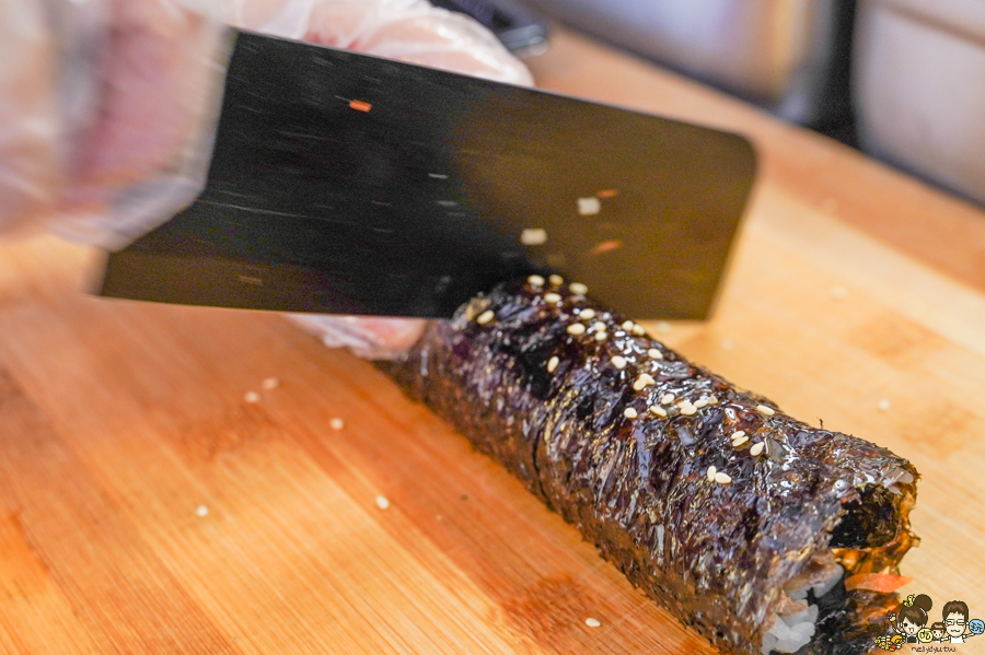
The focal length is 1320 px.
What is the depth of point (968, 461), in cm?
42.2
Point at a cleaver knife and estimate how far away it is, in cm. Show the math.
Pixel: (437, 193)
Edges: (108, 254), (743, 197)
Size in pixels = sqrt((743 - 108)**2 + (254 - 197)**2) = 638 px
Physical size ~ 19.0 cm
Distance = focal length * physical size / size in pixels = 1320 * 19.0 / 638 = 39.3 cm
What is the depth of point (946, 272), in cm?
50.2
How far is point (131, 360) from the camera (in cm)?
46.7
